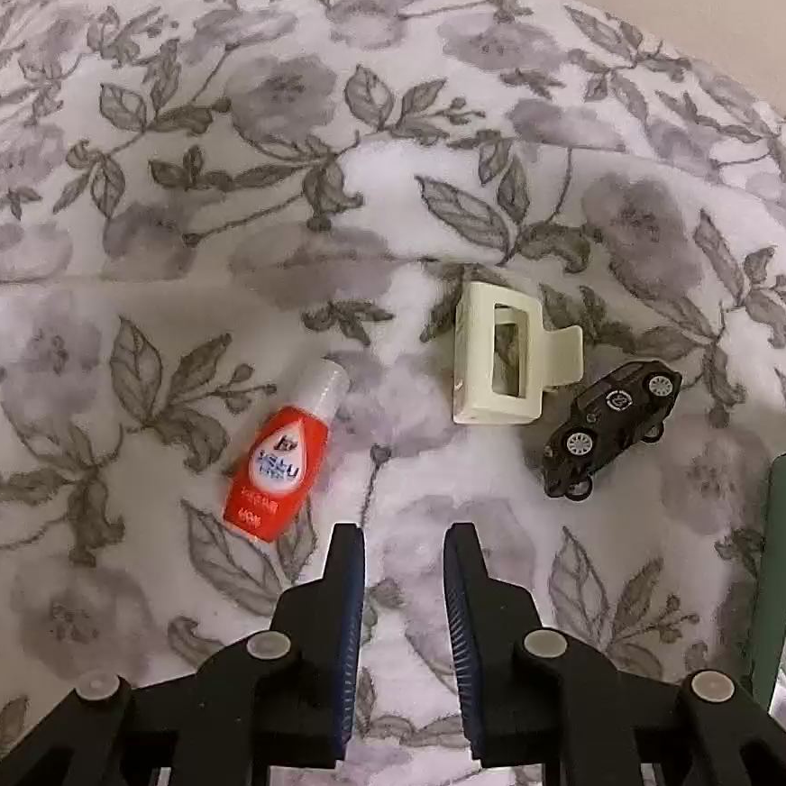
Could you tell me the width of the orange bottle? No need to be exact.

25 mm.

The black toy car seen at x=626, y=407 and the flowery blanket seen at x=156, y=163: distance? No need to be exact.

250 mm.

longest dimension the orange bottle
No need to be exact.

74 mm.

